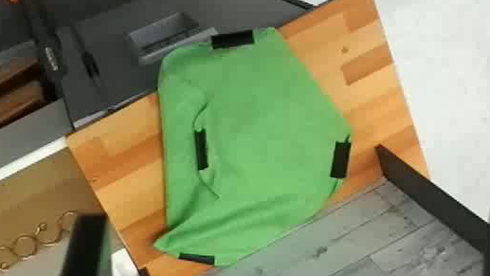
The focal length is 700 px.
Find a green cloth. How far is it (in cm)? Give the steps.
Pixel: (240, 92)
Opposite edges: (251, 251), (255, 32)
Size in pixels = sqrt((255 - 251)^2 + (251 - 32)^2) = 219 px
Real size ≈ 27.1 cm
Distance from the camera = focal length * real size / size in pixels = 700 * 27.1 / 219 = 86.6 cm
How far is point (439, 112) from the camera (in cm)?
156.6
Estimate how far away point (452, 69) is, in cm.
153.3
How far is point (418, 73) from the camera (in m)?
1.516
